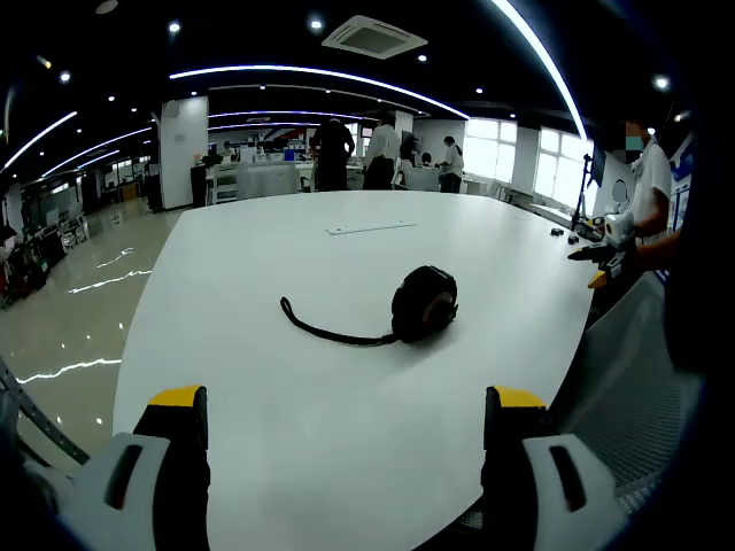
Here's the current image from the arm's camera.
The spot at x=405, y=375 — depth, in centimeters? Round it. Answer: 24 centimeters.
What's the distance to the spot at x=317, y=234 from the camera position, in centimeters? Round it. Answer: 60 centimeters.
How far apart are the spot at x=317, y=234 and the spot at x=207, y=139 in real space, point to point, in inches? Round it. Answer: 230 inches.
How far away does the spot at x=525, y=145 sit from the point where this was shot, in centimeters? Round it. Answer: 427 centimeters.
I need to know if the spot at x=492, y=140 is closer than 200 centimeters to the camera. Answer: No.
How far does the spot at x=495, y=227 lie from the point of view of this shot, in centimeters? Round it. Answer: 88 centimeters.
